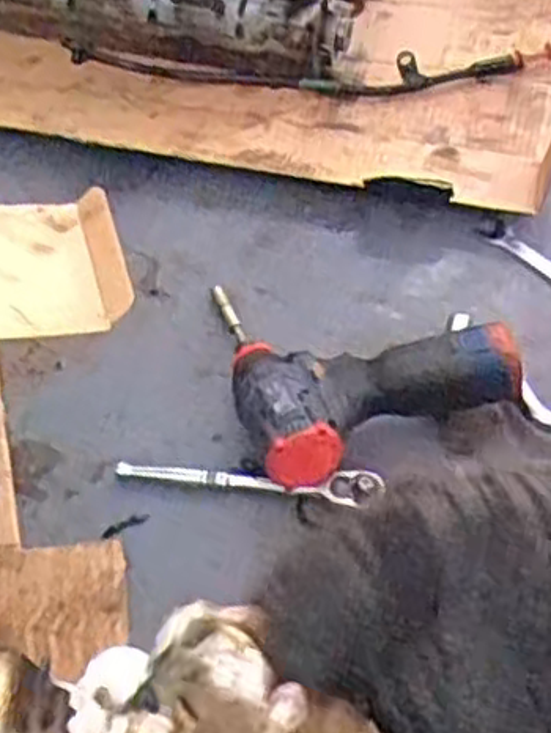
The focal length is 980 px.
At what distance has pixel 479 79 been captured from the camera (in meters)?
0.978

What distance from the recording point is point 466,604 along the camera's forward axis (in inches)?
8.64

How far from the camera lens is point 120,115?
93.2 centimetres

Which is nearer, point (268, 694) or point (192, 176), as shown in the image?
point (268, 694)

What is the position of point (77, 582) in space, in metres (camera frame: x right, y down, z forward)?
(-0.137, 0.149, 0.684)

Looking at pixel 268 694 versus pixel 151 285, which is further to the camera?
pixel 151 285

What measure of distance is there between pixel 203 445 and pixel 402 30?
0.530 meters

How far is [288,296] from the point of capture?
0.836 m

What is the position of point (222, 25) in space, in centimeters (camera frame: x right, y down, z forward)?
(-5.3, -34.6, 97.5)

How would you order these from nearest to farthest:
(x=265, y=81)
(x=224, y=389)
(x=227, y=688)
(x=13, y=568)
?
(x=227, y=688)
(x=13, y=568)
(x=224, y=389)
(x=265, y=81)

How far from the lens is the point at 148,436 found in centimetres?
76.7

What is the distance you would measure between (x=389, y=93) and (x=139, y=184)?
27.6 centimetres

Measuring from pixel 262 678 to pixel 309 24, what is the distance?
2.790 ft

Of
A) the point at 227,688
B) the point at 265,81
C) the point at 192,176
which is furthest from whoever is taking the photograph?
the point at 265,81

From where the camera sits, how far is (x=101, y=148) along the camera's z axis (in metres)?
0.902

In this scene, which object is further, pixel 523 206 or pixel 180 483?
pixel 523 206

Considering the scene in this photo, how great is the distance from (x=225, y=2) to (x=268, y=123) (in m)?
0.134

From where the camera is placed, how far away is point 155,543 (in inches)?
27.83

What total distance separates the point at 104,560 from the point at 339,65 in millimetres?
558

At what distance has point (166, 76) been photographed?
3.263 feet

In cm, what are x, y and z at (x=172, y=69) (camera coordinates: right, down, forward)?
(-10.6, -30.7, 99.6)

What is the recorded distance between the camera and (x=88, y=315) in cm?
59.8

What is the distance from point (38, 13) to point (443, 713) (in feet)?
3.155
